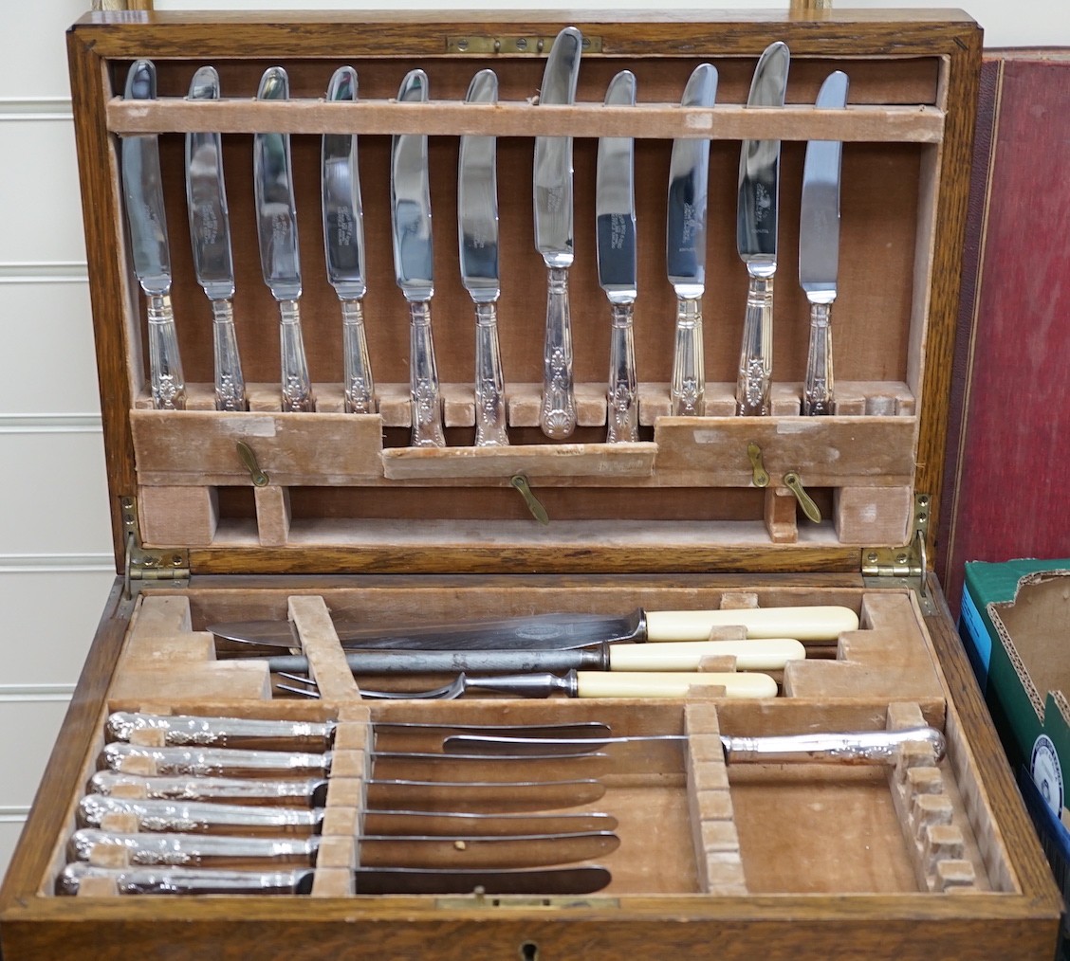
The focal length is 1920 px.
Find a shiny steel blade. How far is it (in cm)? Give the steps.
Position in the image: (145, 190)
Endpoints: (137, 62), (152, 293)
Apparent span = √((152 - 137)² + (293 - 62)²) = 231 px
Actual span ≈ 11.2 cm
Distance = focal length · actual span / apparent span = 1920 · 11.2 / 231 = 93.1 cm
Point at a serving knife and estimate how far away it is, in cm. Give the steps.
Position in the image: (359, 880)
Endpoints: (56, 880), (608, 880)
Apparent span = 608 - 56 = 552 px
Actual span ≈ 24.0 cm
Distance = focal length · actual span / apparent span = 1920 · 24.0 / 552 = 83.5 cm
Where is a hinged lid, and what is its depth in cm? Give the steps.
Position in the image: (538, 479)
Endpoints: (95, 312), (955, 286)
Apparent span = √((955 - 95)² + (312 - 286)²) = 860 px
Actual span ≈ 43.5 cm
Distance = focal length · actual span / apparent span = 1920 · 43.5 / 860 = 97.1 cm
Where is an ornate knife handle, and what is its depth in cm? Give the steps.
Position in the image: (184, 880)
Endpoints: (58, 879), (306, 883)
Apparent span = √((306 - 58)² + (883 - 879)²) = 248 px
Actual span ≈ 10.7 cm
Distance = focal length · actual span / apparent span = 1920 · 10.7 / 248 = 82.8 cm
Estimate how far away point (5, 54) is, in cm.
107.6
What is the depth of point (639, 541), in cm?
99.9
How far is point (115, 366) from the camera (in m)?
0.957
